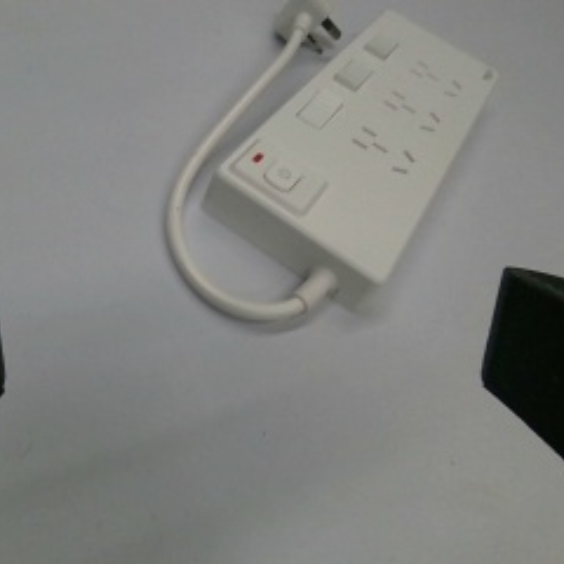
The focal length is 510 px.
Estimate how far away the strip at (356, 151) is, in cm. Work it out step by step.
Real size ~ 8.2 cm
Opposite edges: (282, 107), (430, 194)
Size in pixels = sqrt((430 - 282)**2 + (194 - 107)**2) = 172 px
Distance = focal length * real size / size in pixels = 510 * 8.2 / 172 = 24.3 cm
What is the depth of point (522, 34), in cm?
41.8
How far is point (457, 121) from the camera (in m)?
0.280
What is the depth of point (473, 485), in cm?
19.5
